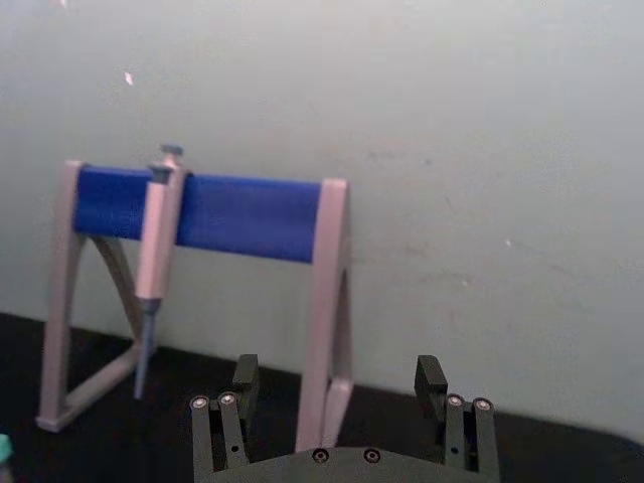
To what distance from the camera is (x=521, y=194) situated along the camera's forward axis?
39.8cm

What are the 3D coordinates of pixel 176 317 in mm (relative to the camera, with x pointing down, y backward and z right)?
(106, -554, -200)

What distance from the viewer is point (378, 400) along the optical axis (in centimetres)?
47.5

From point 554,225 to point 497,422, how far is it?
0.751 feet

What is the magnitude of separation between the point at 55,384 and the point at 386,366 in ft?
1.204

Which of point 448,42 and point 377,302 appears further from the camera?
point 377,302

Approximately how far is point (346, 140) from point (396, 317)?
0.698ft

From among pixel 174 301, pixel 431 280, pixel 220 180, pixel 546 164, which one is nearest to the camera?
pixel 220 180

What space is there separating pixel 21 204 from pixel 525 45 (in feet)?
2.212

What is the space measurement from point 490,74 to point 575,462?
1.292 ft

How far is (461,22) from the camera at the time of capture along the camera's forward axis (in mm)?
370

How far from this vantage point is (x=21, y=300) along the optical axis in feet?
2.074

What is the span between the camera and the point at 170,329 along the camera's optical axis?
1.841 ft

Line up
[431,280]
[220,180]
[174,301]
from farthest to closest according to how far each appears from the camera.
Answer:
[174,301] > [431,280] > [220,180]

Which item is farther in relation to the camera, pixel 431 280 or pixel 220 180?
pixel 431 280

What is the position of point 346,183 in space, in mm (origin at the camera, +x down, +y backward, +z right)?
(-48, -328, 23)

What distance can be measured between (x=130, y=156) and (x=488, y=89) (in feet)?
1.397

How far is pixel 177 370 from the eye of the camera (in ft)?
1.696

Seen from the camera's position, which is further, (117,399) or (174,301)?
(174,301)

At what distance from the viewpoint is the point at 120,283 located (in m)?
0.486

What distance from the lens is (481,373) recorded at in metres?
0.462

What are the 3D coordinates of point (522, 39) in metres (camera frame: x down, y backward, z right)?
(-0.186, -0.361, 0.187)

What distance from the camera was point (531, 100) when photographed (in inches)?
14.66
